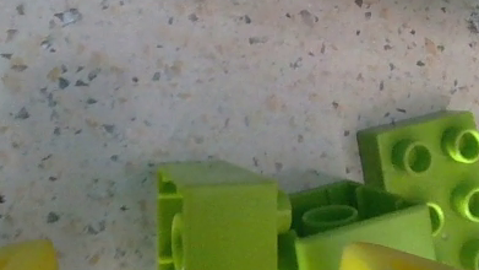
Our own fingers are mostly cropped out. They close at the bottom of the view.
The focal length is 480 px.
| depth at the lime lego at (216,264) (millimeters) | 91 |
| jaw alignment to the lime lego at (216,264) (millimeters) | 4 to the right and 2 up |
